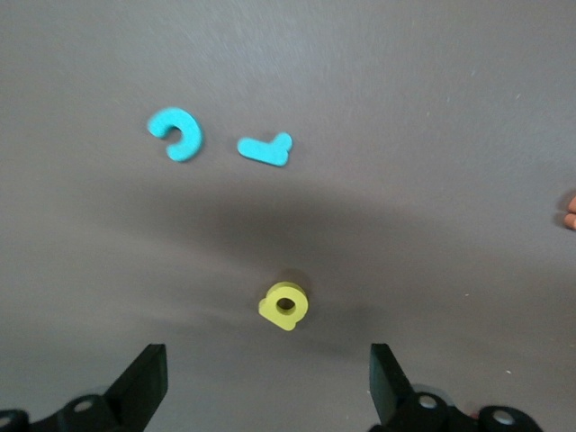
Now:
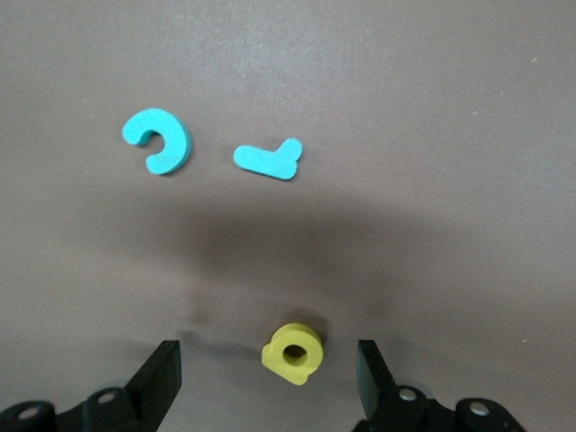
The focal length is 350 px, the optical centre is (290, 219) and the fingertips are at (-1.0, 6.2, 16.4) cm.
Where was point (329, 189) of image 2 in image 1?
[314, 174]
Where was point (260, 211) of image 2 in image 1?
[258, 191]
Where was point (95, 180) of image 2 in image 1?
[124, 165]
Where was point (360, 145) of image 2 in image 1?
[339, 139]
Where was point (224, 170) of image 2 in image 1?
[229, 157]
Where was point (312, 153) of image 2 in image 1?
[300, 145]
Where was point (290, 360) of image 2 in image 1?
[281, 310]
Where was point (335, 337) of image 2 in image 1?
[319, 294]
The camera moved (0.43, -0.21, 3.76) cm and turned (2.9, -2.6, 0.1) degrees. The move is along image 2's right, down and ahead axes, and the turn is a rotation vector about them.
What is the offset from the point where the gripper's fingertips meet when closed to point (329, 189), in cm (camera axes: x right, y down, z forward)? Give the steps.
In image 1: (314, 174)
Lens distortion: small
Corrected for the turn = (314, 174) rotated by (-2.9, 2.6, -0.1) degrees = (330, 192)
Disparity in y = 192 − 189 = 3 px, too small to triangulate
Depth ≈ 14.8 cm
Right of the camera = (x − centre x) × depth / focal length = (329 − 290) × 14.8 / 350 = 1.6 cm
Down from the camera = (y − centre y) × depth / focal length = (189 − 219) × 14.8 / 350 = -1.3 cm
Offset = (right, down, depth) − fingertips = (1.6, -1.3, 14.8) − (-1.0, 6.2, 16.4) = (2.6, -7.5, -1.6) cm
Would closing now pinch that exact spot? no
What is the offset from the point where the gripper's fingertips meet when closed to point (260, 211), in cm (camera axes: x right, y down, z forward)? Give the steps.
In image 1: (258, 191)
Lens distortion: small
Corrected for the turn = (258, 191) rotated by (-2.9, 2.6, -0.1) degrees = (274, 209)
Disparity in x = 274 − 260 = 14 px
Pixels from centre = 274 − 290 = -16 px
Depth = (focal length × move right − pixels from centre × move ahead) / disparity = (350 × 0.43 − (-16) × 3.76) / 14 = (150.5 − (-60.16)) / 14 = 210.66 / 14 = 15.0 cm
Right of the camera = (x − centre x) × depth / focal length = (260 − 290) × 15.0 / 350 = -1.3 cm
Down from the camera = (y − centre y) × depth / focal length = (211 − 219) × 15.0 / 350 = -0.3 cm
Offset = (right, down, depth) − fingertips = (-1.3, -0.3, 15.0) − (-1.0, 6.2, 16.4) = (-0.3, -6.5, -1.4) cm
Would closing now pinch that exact spot? no
